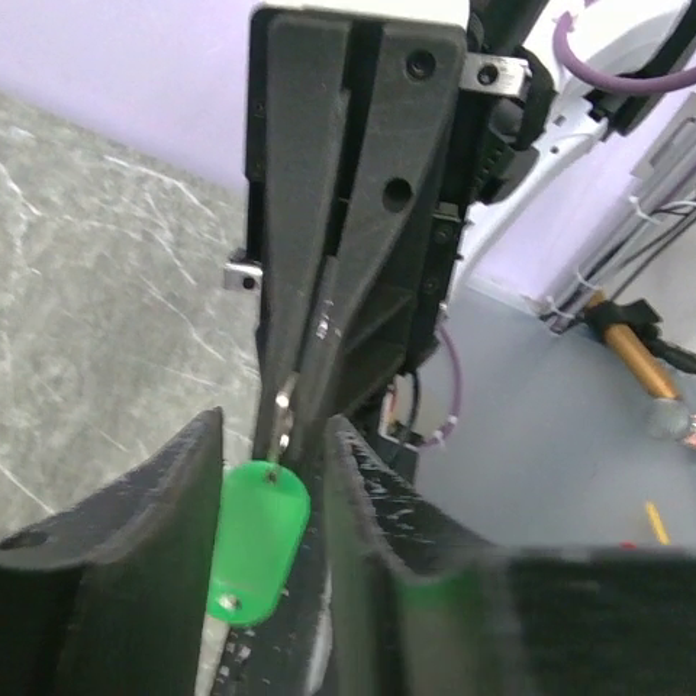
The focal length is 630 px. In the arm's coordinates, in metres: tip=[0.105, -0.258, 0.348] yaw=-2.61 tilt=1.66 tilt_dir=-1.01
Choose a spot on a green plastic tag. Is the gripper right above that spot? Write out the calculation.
Green plastic tag: at (263, 499)
Where the gripper would land: (267, 436)
Gap right in the image ≈ 0.002 m
Gap up in the image ≈ -0.013 m
Image right, in the arm's axes = (cos(yaw), sin(yaw)) = (cos(-2.61), sin(-2.61)) = (-0.862, -0.507)
Image up, in the arm's axes = (-sin(yaw), cos(yaw)) = (0.507, -0.862)
Move = gap right × image right + gap up × image up = 0.002 × (-0.862, -0.507) + (-0.013) × (0.507, -0.862) = (-0.008, 0.010) m
New position = tip + move = (0.105, -0.258) + (-0.008, 0.010) = (0.097, -0.248) m
Distance to move = √((-0.008)² + 0.010²) = 0.013 m
Lined up (within 0.02 m)? 0.013 < 0.02, so yes
